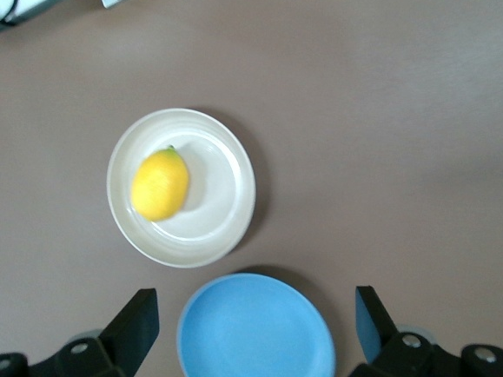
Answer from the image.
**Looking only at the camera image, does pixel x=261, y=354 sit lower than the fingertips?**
Yes.

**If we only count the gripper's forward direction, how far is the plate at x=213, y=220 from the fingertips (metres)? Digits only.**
0.260

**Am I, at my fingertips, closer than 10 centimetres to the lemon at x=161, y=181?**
No.

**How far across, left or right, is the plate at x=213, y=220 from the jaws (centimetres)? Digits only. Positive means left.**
7.1

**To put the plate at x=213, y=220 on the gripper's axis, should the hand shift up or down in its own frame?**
down

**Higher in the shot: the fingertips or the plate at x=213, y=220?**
The plate at x=213, y=220.

